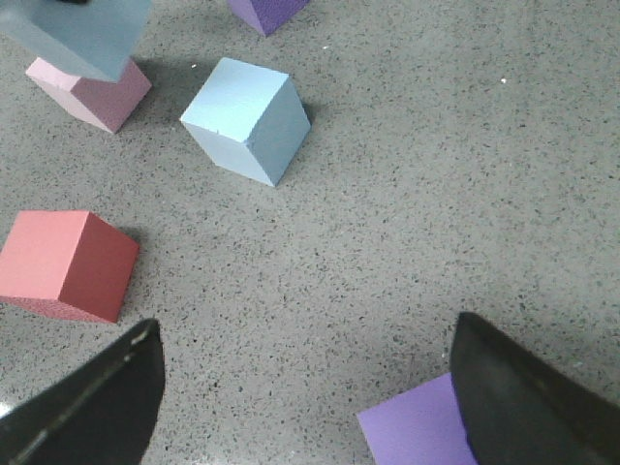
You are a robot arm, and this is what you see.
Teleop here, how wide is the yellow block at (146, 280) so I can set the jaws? I can't answer that: there isn't a yellow block in the photo.
